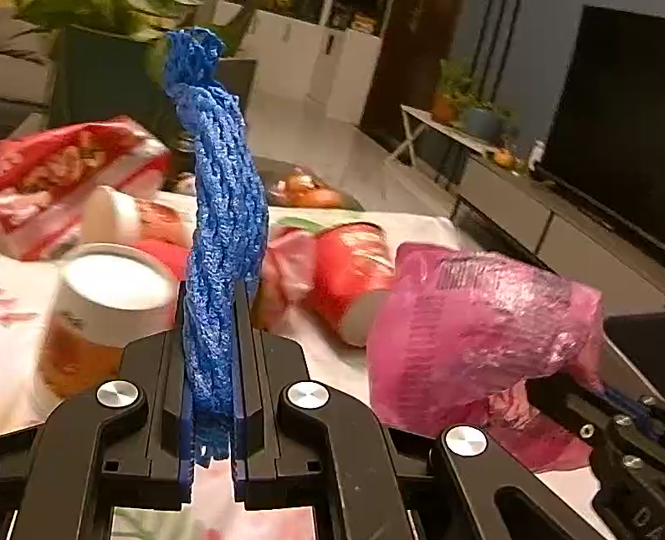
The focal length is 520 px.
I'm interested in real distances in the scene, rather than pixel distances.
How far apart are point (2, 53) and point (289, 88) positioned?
346.2cm

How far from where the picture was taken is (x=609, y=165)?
1.87 metres

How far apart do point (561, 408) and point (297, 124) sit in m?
3.62

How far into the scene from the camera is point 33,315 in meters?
0.27

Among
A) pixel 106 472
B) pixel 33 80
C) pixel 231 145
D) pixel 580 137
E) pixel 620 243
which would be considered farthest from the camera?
pixel 580 137

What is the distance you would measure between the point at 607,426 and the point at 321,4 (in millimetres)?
4877

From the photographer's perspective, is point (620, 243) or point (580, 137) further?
point (580, 137)

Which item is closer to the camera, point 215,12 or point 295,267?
point 295,267

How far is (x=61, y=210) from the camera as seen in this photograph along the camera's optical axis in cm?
34.6

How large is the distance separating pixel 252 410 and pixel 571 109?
2374mm

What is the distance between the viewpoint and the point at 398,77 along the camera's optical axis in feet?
12.67

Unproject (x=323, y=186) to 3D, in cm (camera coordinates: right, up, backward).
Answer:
(-1.6, 15.2, -93.2)

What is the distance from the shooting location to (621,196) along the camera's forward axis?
1802 millimetres

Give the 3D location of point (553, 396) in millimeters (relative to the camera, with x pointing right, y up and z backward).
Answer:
(93, -55, -193)

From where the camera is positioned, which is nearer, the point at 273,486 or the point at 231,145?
the point at 273,486

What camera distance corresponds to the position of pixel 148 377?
0.09 meters

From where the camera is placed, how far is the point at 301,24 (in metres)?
4.35

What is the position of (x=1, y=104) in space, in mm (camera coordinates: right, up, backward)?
(-919, 444, -1151)

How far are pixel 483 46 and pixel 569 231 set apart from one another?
164.1 cm

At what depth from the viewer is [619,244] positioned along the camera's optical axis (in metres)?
1.71

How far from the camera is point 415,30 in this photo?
3696 millimetres

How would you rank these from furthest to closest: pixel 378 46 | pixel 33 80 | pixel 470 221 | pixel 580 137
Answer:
pixel 378 46
pixel 470 221
pixel 580 137
pixel 33 80

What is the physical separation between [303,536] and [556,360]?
13.7 cm
